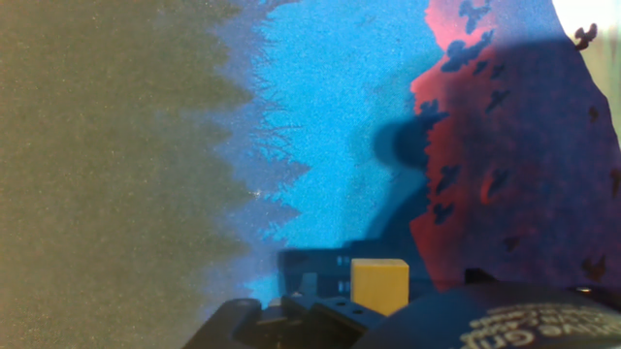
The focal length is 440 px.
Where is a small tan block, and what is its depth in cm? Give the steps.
Pixel: (380, 275)
Edges: (351, 287), (408, 287)
Size in pixels = 408 − 351 = 57 px
Physical size ≈ 2.6 cm
Distance = focal length × physical size ÷ size in pixels = 440 × 2.6 ÷ 57 = 20.1 cm
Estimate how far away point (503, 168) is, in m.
0.24
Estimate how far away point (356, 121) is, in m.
0.24
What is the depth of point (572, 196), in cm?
24.2
